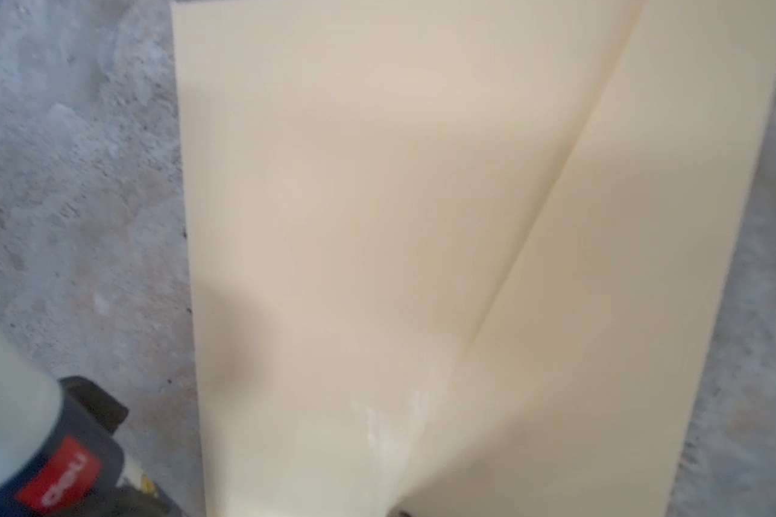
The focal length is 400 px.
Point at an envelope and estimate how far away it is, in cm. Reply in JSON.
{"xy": [472, 152], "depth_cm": 7.5}
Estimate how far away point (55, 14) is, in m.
0.099
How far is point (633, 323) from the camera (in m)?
0.072
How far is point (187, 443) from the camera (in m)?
0.115
